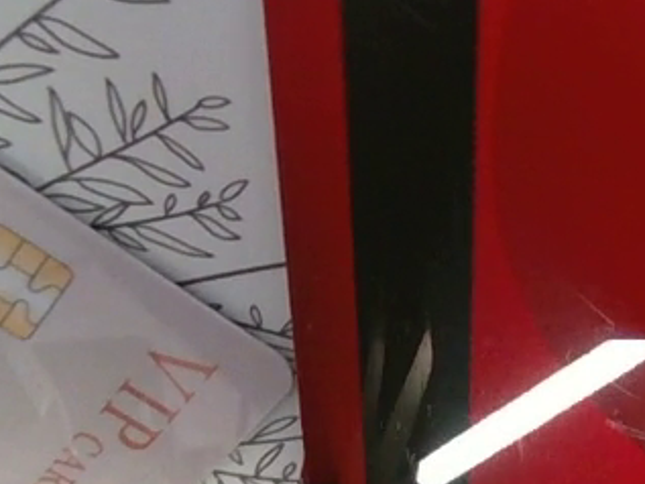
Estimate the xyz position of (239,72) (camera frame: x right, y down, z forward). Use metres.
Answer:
(-0.007, -0.015, 0.078)

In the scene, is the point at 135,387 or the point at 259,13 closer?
the point at 259,13

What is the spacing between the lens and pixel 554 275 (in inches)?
3.12

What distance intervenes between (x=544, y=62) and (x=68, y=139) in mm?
43

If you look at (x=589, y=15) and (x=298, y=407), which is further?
(x=298, y=407)

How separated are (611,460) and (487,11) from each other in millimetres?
48

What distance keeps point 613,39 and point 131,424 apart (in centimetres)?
6.5

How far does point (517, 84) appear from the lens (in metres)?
0.07

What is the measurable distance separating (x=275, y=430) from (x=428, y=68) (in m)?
0.04

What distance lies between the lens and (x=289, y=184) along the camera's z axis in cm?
8.2

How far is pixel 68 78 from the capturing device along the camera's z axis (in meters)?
0.08

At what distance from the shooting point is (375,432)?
93 millimetres

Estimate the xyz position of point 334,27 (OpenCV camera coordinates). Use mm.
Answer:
(1, -18, 74)

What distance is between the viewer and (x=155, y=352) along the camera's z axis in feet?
0.31

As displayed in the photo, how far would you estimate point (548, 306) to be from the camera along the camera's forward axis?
0.265 ft

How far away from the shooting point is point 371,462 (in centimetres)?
9.5

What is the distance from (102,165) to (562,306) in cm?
4.4

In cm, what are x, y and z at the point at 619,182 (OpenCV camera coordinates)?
(2.6, -0.5, 7.3)

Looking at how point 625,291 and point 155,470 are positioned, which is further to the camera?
point 155,470

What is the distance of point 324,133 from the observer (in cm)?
7.9
